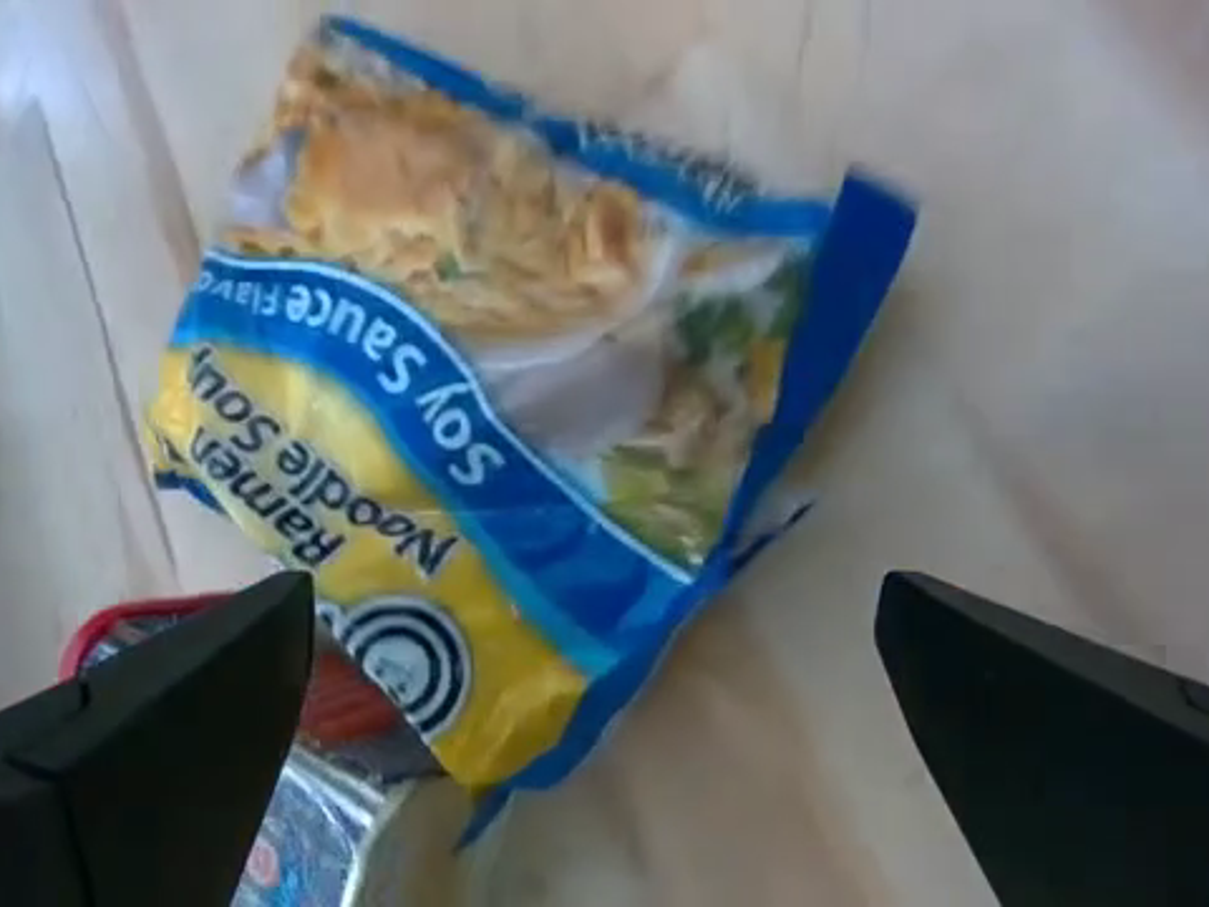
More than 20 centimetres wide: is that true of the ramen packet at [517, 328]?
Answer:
No
